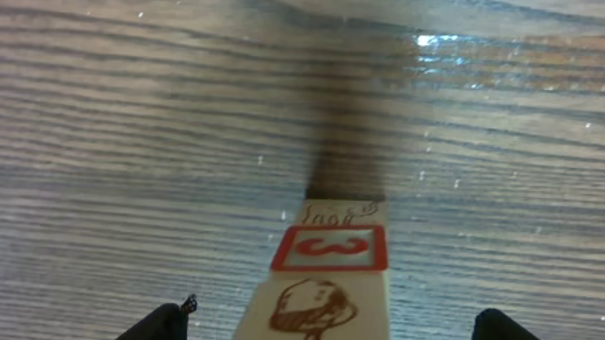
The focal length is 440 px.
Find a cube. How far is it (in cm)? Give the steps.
Location: (313, 322)
Edge pixels: (243, 319), (388, 319)
Apparent span = 388 - 243 = 145 px
Real span ~ 3.0 cm
Distance = focal length * real span / apparent span = 440 * 3.0 / 145 = 9.1 cm
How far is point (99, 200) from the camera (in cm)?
17.3
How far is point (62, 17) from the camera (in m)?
0.156
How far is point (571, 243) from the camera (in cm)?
16.5
